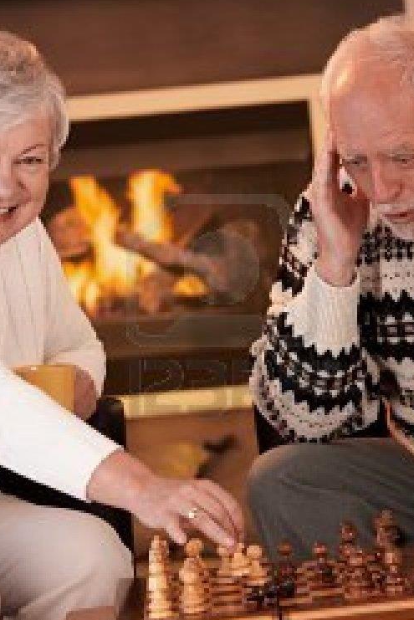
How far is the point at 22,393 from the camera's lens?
2.33m

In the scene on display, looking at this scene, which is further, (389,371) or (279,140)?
(279,140)

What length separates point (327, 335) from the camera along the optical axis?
8.68ft

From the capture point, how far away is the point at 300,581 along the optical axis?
213 centimetres

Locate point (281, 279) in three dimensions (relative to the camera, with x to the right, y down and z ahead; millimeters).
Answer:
(108, -44, 2840)

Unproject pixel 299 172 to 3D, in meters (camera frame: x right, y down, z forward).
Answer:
(0.23, -0.34, 4.78)

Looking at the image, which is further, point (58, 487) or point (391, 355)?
point (391, 355)

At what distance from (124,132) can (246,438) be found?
2.71 ft

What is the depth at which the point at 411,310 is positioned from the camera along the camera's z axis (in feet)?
8.87

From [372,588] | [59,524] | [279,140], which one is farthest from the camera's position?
[279,140]

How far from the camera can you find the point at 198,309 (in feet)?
16.0

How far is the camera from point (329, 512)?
2.60 meters

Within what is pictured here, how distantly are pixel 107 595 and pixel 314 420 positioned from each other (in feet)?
1.38

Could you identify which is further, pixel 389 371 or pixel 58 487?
pixel 389 371

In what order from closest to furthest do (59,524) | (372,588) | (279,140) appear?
(372,588) → (59,524) → (279,140)

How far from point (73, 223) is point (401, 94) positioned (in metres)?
2.35

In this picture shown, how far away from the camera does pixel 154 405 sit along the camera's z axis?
489 cm

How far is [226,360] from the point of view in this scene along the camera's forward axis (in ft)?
16.0

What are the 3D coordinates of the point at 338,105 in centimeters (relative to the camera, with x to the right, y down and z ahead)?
(18, -27, 262)

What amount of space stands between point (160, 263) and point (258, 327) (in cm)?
29

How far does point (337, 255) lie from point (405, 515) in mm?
370

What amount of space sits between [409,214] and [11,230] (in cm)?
54

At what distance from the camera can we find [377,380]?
110 inches
